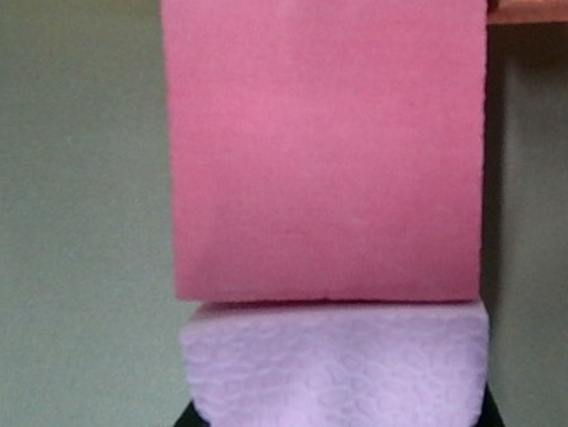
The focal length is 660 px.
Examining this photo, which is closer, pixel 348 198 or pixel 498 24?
pixel 348 198

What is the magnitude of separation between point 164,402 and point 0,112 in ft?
0.311

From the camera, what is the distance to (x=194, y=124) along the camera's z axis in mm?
123

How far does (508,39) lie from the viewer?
0.166 metres

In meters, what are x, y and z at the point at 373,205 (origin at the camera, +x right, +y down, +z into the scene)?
(0.016, -0.002, 0.118)

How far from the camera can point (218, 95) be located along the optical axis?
0.121m

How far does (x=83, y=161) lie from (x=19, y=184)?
0.020m

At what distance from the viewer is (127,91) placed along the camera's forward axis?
187 millimetres

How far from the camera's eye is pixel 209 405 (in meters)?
0.131

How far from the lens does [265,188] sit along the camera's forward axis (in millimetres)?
121

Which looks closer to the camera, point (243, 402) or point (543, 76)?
point (243, 402)

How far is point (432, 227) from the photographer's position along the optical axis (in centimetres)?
11.8

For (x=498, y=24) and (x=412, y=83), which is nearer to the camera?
(x=412, y=83)

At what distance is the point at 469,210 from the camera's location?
0.382 feet

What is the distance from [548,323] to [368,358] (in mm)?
82

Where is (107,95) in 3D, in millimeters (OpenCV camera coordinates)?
(-48, -33, 188)

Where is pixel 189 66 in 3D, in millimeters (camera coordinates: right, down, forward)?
(-17, -27, 121)

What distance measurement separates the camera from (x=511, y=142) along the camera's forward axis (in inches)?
6.73

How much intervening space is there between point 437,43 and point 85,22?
11.1 centimetres

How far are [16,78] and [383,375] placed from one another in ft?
0.437

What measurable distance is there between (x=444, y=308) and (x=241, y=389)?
0.135ft
